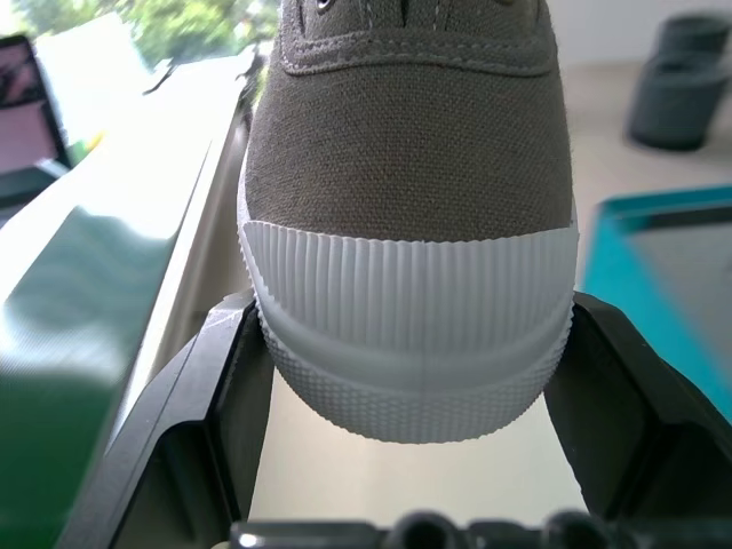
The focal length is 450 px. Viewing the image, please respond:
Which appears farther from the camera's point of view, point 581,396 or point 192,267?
point 192,267

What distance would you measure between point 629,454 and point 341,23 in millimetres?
74

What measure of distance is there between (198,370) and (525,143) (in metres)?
0.06

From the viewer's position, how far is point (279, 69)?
0.223 ft

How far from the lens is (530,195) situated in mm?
66

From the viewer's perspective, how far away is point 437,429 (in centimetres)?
6.9

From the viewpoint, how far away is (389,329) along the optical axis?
2.50 inches

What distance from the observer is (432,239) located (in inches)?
2.50

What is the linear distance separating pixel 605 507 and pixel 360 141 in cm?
6.6

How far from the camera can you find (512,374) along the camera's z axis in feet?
0.23

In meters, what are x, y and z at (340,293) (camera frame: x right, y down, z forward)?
(-0.004, 0.002, 0.064)

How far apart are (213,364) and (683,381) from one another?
7.1 centimetres

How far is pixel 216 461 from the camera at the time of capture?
0.208 feet

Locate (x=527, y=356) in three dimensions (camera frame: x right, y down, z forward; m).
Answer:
(0.025, 0.012, 0.070)

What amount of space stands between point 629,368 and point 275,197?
59 mm

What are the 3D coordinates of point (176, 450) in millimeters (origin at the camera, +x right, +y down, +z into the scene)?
(-26, 24, 61)

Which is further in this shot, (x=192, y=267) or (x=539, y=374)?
(x=192, y=267)

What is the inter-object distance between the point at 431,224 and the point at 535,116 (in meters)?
0.02

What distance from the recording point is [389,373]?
65 mm

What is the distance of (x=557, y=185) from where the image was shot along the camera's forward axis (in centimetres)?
6.8
